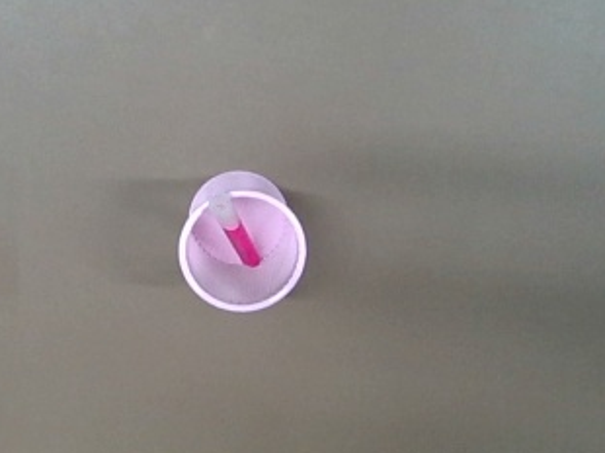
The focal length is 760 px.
Operator: Not the pixel distance, the real one: how far is the spot at (14, 51) from the spot at (211, 293), in cm? Just the number.
Robot: 25.1
Operator: What distance separates the spot at (399, 448) from the camera, in cm? Just the number.
Robot: 69.3
Operator: Estimate the real-world distance between the spot at (65, 12) and the spot at (399, 448). Use cm. Just the number.
Robot: 47.1
Operator: In this picture, how far from the camera is the spot at (65, 12), in cm? Just the number.
Robot: 57.6
Operator: Give me the depth of the spot at (293, 354). Use cm. Just the number.
Robot: 66.2
Operator: What's the depth of the spot at (211, 293) in this frame, in cm? Just the number.
Robot: 54.4
